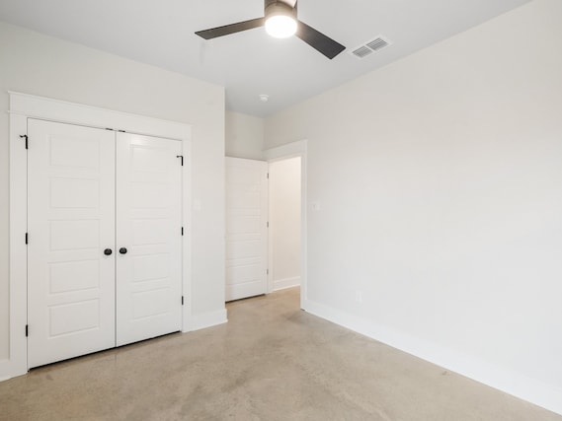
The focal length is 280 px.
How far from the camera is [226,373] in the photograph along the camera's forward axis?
8.06ft

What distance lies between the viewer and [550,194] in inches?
76.4

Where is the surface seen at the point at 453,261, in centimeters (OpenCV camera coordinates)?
(154, 46, 245)

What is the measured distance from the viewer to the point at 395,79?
2.89 meters

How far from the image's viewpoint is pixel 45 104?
2.61m

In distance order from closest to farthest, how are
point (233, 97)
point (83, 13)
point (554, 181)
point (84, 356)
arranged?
1. point (554, 181)
2. point (83, 13)
3. point (84, 356)
4. point (233, 97)

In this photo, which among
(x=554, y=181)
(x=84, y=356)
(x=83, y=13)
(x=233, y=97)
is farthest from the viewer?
(x=233, y=97)

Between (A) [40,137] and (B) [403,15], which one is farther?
(A) [40,137]

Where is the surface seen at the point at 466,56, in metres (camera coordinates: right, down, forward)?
(1.59, -1.32, 2.35)

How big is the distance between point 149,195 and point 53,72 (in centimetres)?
135

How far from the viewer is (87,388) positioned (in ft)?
7.47

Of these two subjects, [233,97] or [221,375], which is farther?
[233,97]

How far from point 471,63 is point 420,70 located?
458 mm

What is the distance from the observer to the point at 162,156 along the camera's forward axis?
10.5 ft

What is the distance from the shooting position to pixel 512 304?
2115 mm

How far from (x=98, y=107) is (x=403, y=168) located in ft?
10.1

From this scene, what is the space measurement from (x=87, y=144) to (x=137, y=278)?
143 cm

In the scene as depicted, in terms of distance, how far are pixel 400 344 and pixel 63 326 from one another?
3231 millimetres

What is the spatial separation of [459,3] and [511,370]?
2.81 meters

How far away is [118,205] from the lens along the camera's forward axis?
2.94 metres

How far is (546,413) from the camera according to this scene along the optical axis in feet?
6.18

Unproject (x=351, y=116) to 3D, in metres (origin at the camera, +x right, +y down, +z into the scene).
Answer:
(0.85, -1.13, 3.37)
